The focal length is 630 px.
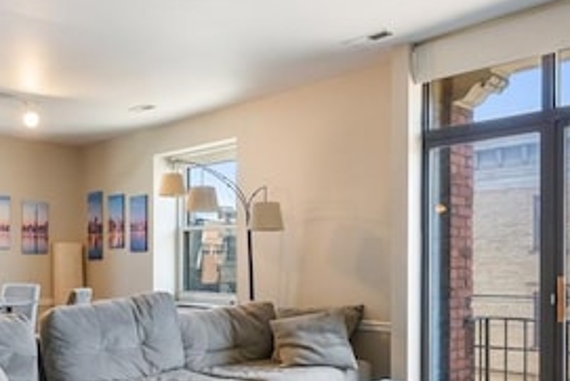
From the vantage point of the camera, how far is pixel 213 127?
5.60 m

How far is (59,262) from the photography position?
21.8ft

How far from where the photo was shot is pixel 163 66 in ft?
14.2

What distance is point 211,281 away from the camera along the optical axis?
581 centimetres

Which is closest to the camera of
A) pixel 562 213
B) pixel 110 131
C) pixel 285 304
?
pixel 562 213

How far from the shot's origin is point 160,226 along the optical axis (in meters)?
6.08

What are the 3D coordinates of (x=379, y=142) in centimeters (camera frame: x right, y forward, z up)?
(61, 436, 30)

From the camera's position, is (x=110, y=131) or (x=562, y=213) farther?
(x=110, y=131)

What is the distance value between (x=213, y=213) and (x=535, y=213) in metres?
2.96

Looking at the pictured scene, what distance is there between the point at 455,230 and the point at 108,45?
2.42 meters

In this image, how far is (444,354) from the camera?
13.1 feet

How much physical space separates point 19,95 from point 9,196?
1830 millimetres

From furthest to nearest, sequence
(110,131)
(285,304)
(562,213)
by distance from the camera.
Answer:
(110,131)
(285,304)
(562,213)

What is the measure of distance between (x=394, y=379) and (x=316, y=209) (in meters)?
1.37

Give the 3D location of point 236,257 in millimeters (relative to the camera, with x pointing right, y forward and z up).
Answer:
(-432, 5459, -598)

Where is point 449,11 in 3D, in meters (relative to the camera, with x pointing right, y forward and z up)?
(0.85, 3.61, 0.93)

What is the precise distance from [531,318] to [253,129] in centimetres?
260

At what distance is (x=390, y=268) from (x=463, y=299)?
49cm

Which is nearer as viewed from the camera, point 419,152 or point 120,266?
point 419,152

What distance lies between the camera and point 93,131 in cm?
633

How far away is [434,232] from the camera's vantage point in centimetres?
412

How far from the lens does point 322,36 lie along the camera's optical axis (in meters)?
3.87
